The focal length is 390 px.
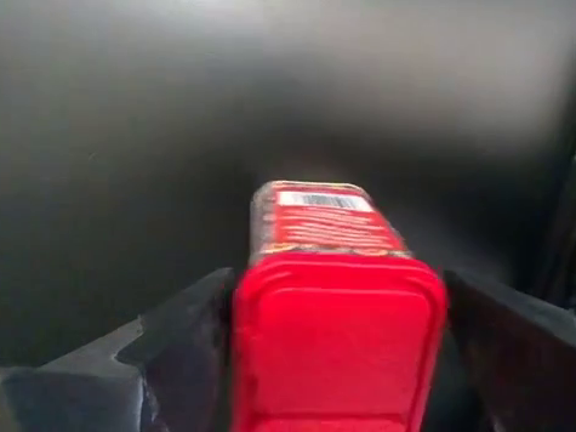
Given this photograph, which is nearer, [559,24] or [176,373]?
[176,373]

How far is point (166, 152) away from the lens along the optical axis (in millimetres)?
158

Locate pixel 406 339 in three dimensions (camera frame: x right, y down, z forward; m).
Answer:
(0.027, 0.028, 0.088)

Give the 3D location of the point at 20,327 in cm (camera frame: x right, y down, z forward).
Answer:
(-11.8, 4.9, 17.7)

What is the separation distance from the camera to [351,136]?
0.16 metres

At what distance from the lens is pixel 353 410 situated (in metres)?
0.09

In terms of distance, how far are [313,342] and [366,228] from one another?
1.42 inches

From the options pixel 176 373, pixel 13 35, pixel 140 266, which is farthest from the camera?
pixel 140 266

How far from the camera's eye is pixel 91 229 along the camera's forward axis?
166 millimetres

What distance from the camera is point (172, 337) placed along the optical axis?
7.1cm

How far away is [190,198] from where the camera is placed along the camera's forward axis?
0.16 m

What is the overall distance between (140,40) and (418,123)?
0.11 metres

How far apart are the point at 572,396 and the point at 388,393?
0.131ft

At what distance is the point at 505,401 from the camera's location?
0.262 feet

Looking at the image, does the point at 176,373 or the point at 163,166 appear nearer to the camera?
the point at 176,373

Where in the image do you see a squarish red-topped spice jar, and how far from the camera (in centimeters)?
(336, 316), 8.5 centimeters

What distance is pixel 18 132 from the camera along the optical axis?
15.2cm

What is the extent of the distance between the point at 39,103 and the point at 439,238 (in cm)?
17.2
